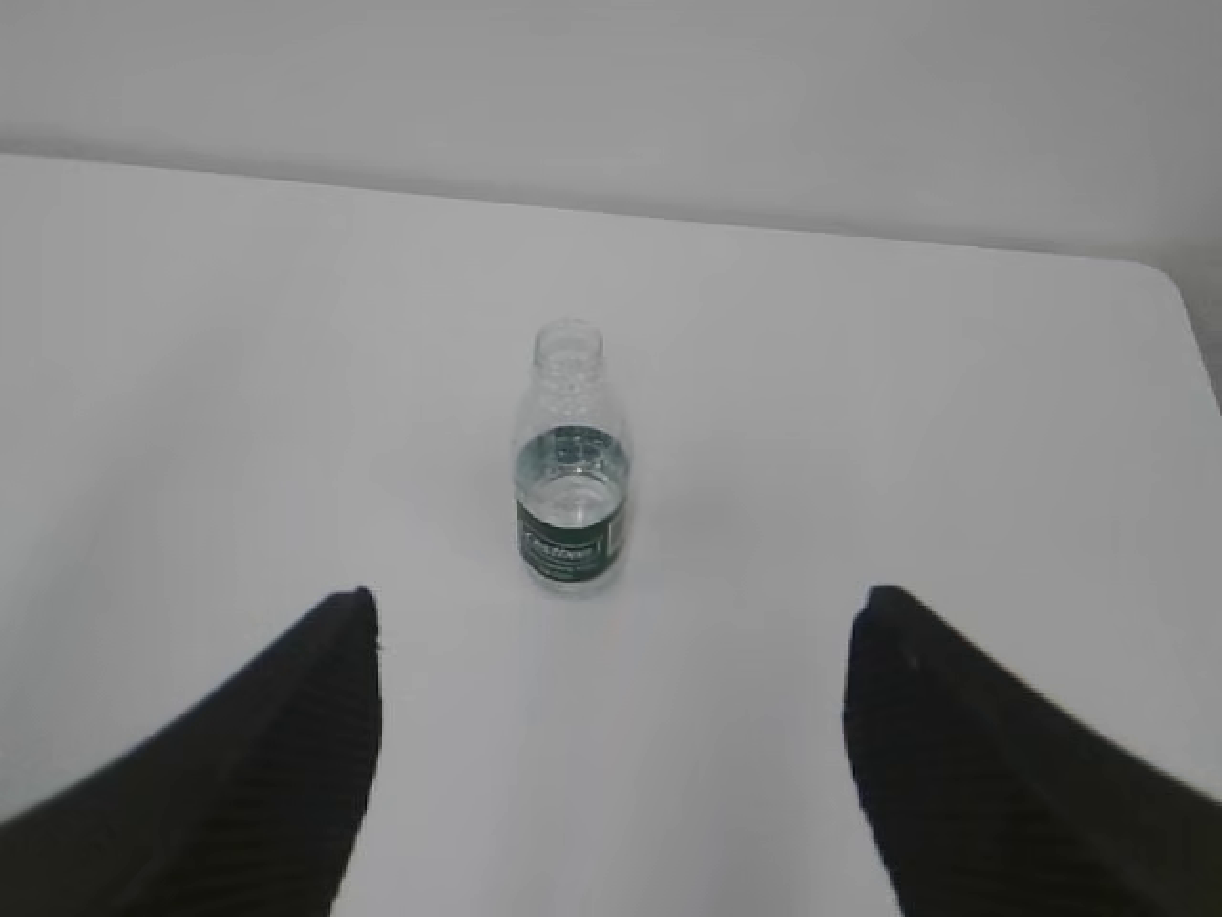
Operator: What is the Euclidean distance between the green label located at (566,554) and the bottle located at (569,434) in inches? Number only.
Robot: 2.9
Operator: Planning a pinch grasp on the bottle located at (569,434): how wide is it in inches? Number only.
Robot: 2.1
